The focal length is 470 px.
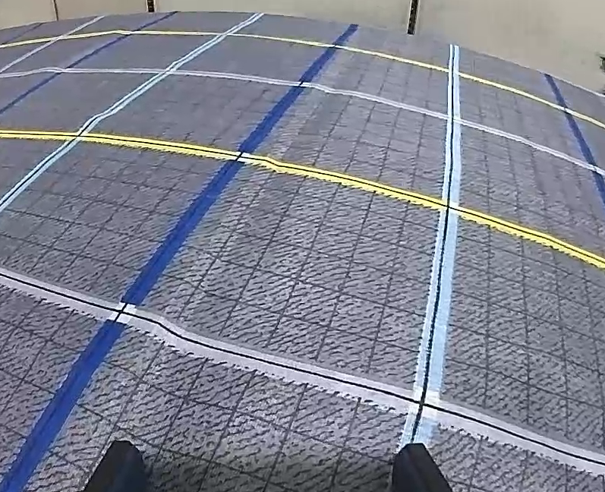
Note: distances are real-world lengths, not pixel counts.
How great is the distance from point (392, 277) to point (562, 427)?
0.082 metres

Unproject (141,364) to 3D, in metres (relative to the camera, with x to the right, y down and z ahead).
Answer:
(-0.050, 0.036, 0.135)

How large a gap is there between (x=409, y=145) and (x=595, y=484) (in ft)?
0.629

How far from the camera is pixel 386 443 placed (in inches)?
4.74

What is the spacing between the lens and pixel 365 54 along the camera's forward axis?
0.375 metres

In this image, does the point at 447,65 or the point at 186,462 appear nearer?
the point at 186,462

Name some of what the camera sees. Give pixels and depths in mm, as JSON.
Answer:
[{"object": "grey-blue checked tablecloth", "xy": [270, 288], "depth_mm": 163}]

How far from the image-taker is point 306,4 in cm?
74.9

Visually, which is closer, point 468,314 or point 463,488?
point 463,488

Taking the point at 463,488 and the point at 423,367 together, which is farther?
the point at 423,367

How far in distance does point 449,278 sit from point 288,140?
11.8 cm

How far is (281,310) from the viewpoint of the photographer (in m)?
0.156

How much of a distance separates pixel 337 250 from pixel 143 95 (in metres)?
0.195

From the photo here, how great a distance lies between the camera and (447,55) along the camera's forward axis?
1.328 ft

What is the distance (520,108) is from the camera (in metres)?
0.325

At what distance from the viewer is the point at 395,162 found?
23.5 centimetres

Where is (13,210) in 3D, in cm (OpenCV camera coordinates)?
(-13.8, -2.3, 19.5)

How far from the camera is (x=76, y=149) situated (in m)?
0.236
